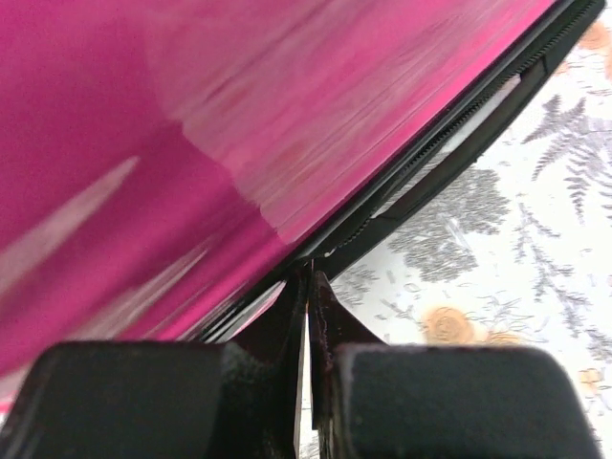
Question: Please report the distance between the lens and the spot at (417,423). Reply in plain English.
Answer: About 1.2in.

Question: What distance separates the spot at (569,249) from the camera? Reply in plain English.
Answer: About 9.7in from the camera.

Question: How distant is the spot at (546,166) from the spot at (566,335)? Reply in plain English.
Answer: Approximately 4.5in.

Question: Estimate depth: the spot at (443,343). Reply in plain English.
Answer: 9.6in or so.

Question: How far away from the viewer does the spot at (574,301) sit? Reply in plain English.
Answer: Approximately 9.4in.

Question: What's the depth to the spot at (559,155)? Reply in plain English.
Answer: 10.2in from the camera.

